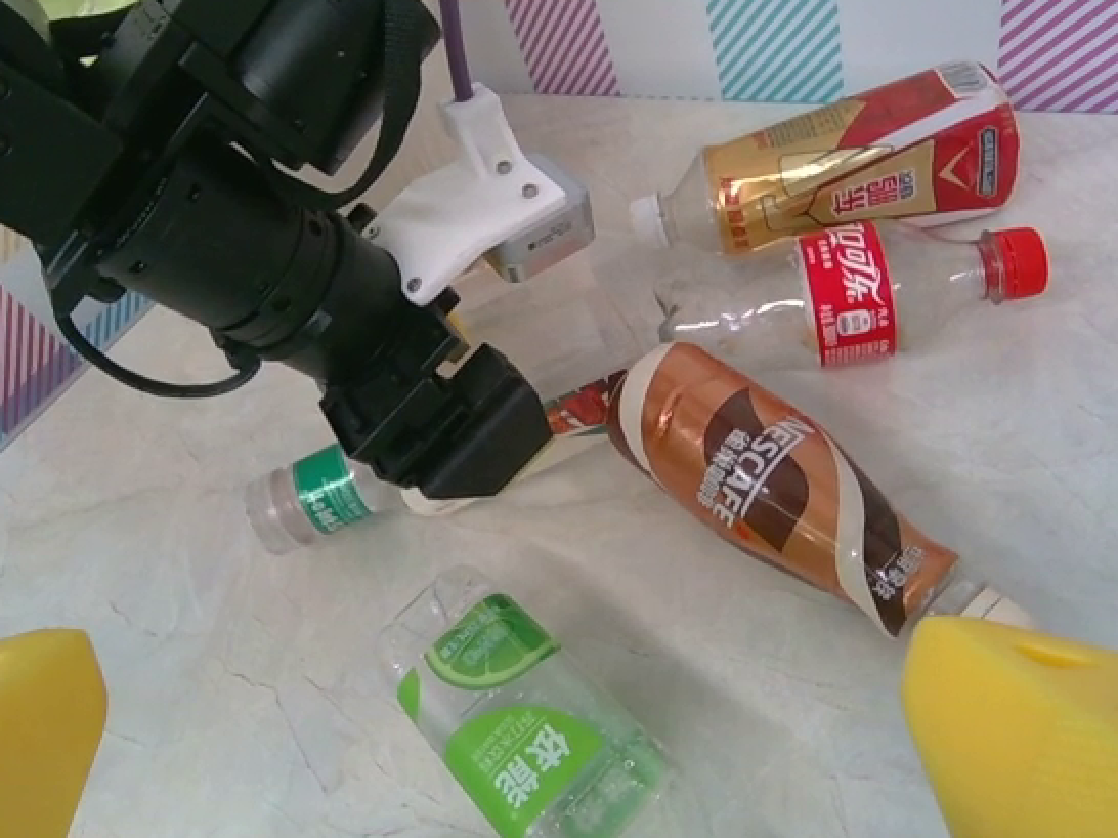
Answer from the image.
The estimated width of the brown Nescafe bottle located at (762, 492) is 5.6 cm.
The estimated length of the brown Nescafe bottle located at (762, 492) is 13.7 cm.
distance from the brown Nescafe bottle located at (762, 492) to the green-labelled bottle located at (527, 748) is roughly 12.0 cm
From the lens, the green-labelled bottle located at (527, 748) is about 25.5 cm away.
